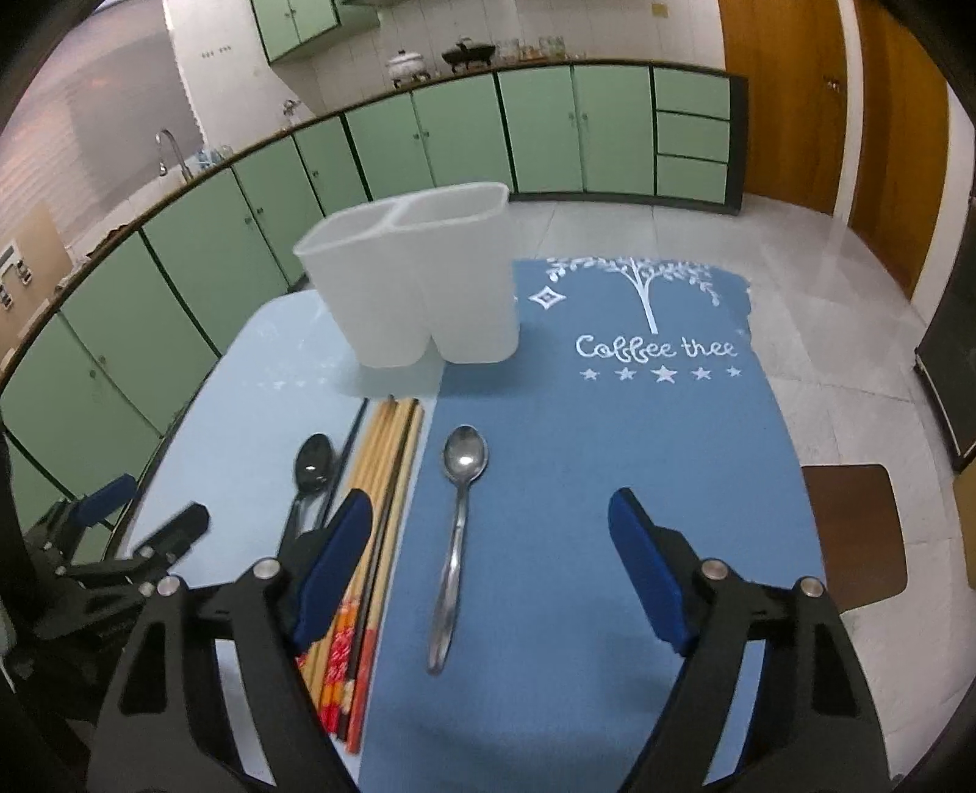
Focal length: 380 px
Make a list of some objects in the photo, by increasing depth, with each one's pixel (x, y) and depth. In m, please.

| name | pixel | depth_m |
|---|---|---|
| wooden chopstick | [322, 698] | 0.141 |
| wooden chopstick | [380, 531] | 0.210 |
| silver metal spoon | [465, 452] | 0.231 |
| black spoon | [313, 462] | 0.242 |
| green cabinet | [209, 242] | 1.099 |
| green cabinet | [614, 106] | 1.263 |
| green cabinet | [274, 180] | 1.317 |
| green cabinet | [540, 110] | 1.393 |
| green cabinet | [462, 130] | 1.577 |
| green cabinet | [326, 152] | 1.581 |
| green cabinet | [386, 135] | 1.669 |

